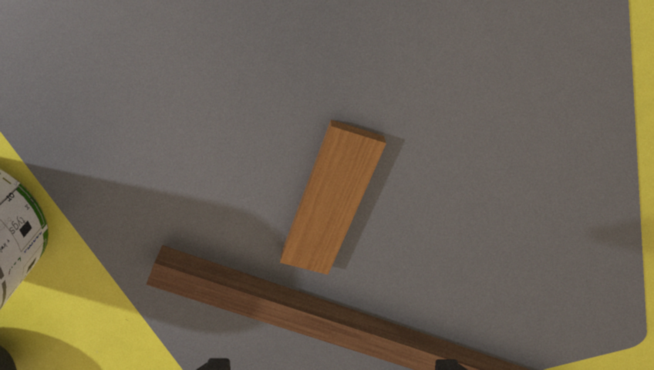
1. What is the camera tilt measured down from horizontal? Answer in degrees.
Approximately 60°.
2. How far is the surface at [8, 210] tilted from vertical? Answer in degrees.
Approximately 0°.
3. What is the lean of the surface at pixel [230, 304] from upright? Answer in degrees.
Approximately 90°.
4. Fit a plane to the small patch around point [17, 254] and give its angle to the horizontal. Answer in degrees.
Approximately 90°.
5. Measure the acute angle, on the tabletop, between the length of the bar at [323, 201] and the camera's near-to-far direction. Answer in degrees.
Approximately 21°.
